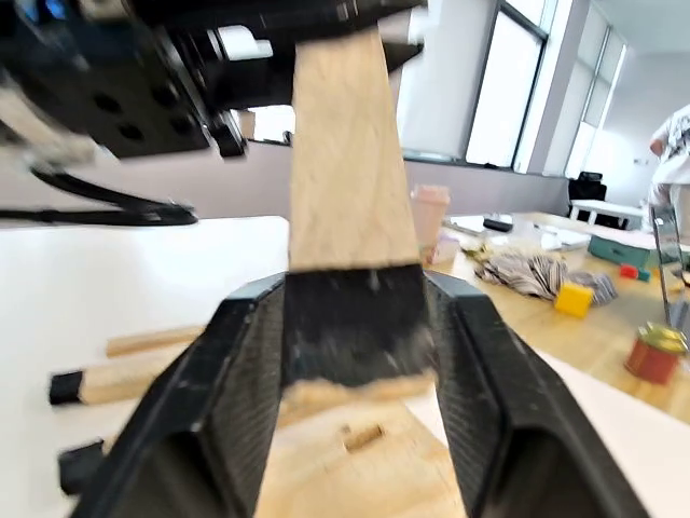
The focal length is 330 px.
Operator: quick q: point (x=72, y=107) farther from cam than the black cap at (x=352, y=325)? Yes or no?
Robot: yes
Operator: Camera distance of point (x=25, y=106)? Reply in plain English.
Robot: Somewhere near 109 mm.
Operator: Depth of point (x=398, y=225) from the viewer? Reply in plain English.
Robot: Its depth is about 99 mm.
Operator: Work out how far the black cap at (x=352, y=325) is from point (x=25, y=106). Reply in plain English.
Robot: Around 134 mm.
Operator: Measure how far point (x=453, y=296) and point (x=72, y=107) are from each other. Reply in plain English.
Robot: About 138 mm, straight-line.
Operator: Okay, point (x=342, y=79) versus point (x=418, y=328): which one's closer to the camera? Reply in plain English.
Robot: Point (x=418, y=328), I think.
Operator: What's the 3D distance point (x=307, y=289) to point (x=398, y=225)? Reply in plain English.
Robot: Roughly 33 mm in a straight line.
Operator: How far does point (x=307, y=289) lie from the point of view of this shot? Reply in plain English.
Robot: Looks like 93 mm.
